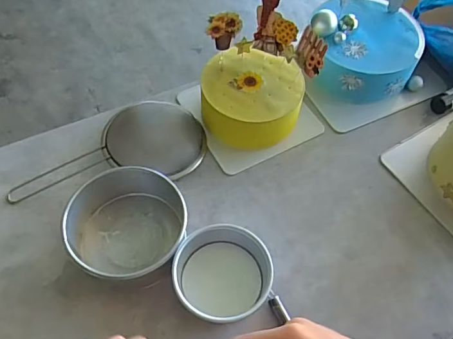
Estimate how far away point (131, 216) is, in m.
0.597
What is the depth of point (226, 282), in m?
0.590
